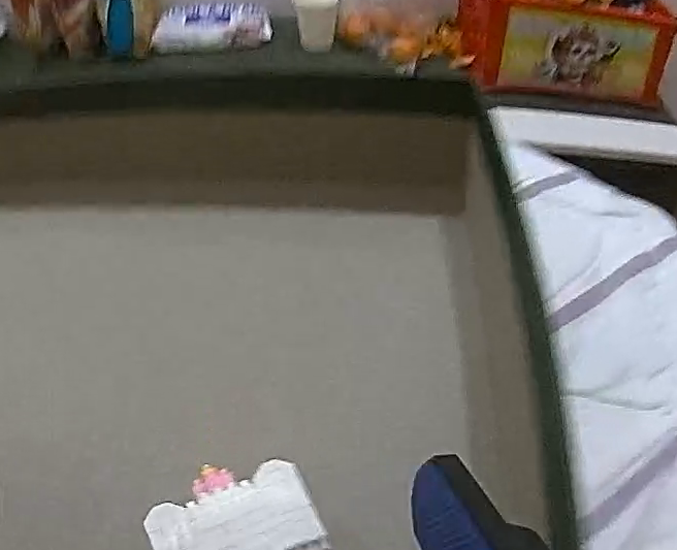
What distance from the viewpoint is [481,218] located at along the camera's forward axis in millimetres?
241

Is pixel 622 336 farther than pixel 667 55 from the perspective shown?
No

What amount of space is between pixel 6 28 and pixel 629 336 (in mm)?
1191

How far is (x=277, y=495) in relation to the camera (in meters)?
0.157

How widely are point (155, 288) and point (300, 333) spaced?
0.198ft

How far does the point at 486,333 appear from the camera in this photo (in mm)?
222

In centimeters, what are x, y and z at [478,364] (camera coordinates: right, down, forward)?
(5.0, 3.1, 21.9)

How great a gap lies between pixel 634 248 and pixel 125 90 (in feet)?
0.755

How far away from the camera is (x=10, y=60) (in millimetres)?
985

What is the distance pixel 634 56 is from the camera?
2.888ft

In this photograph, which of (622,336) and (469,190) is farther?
(469,190)

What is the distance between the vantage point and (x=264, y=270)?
0.810ft

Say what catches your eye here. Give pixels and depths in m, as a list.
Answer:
- large shallow box (170, 314): 0.231 m
- paper cup (313, 14): 0.958 m

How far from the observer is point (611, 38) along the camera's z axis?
0.860 meters

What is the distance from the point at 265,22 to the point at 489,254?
90.7cm

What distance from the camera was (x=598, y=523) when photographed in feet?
0.602

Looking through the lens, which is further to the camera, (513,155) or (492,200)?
(513,155)

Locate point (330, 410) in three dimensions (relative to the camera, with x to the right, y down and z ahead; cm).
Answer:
(-0.2, 4.4, 20.8)
